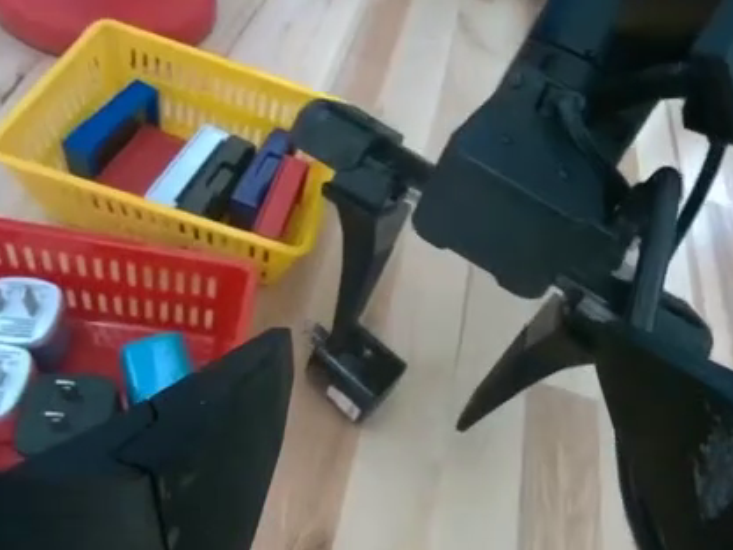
The up/down move of the end effector in its own frame that lines it up with the black plug block at pixel (71,403) is 0.076m down.
The sideways correction needed to align the end effector with the white adapter at pixel (20,306) is 0.169m left.
The image puts the black plug block at pixel (71,403) at a depth of 0.217m.
The sideways correction needed to align the end effector with the black plug block at pixel (71,403) is 0.137m left.
